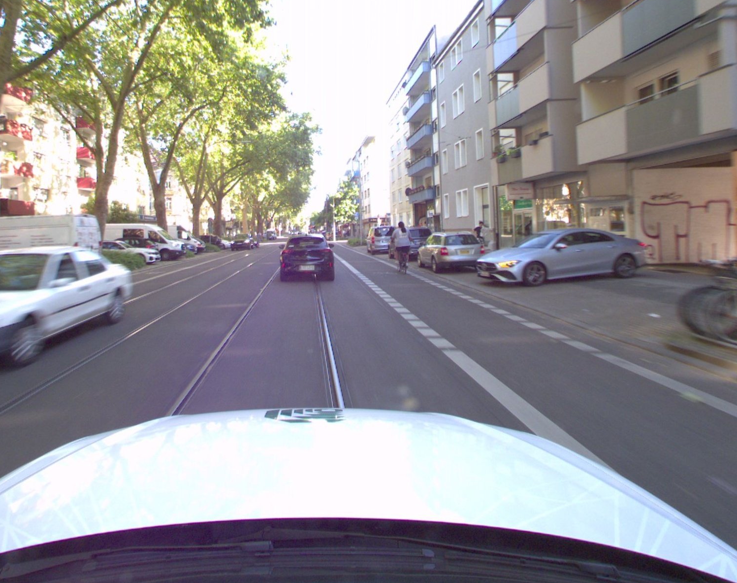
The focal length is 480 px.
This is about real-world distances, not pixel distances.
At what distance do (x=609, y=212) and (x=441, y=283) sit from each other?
25.5ft

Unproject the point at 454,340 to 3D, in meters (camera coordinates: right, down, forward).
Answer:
(1.15, 0.65, 7.12)

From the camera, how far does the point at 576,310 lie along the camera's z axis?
989cm

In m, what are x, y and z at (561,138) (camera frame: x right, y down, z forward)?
(7.29, -5.89, 19.07)

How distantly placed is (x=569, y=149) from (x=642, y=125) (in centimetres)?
516

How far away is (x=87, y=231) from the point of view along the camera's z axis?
52.0 feet

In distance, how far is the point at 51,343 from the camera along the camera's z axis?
5.80 meters

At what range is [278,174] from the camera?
49027 millimetres

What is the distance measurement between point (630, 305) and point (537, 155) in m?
11.5

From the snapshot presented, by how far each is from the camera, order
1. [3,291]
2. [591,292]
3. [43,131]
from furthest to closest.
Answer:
[43,131] → [591,292] → [3,291]

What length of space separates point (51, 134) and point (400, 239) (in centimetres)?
3436

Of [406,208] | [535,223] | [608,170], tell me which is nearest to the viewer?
[608,170]

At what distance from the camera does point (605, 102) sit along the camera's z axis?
660 inches

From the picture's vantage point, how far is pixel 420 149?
156 feet

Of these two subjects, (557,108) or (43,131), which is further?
(43,131)

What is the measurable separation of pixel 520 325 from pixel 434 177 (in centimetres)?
3367

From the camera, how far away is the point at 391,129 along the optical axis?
2306 inches

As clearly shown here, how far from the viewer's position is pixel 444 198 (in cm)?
3745

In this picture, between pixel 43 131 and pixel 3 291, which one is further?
pixel 43 131

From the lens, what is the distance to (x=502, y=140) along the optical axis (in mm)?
26794

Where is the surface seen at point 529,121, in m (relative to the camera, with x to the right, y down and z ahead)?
(7.57, -8.06, 23.40)

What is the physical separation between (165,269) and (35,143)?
2228cm

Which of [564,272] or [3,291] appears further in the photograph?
[564,272]
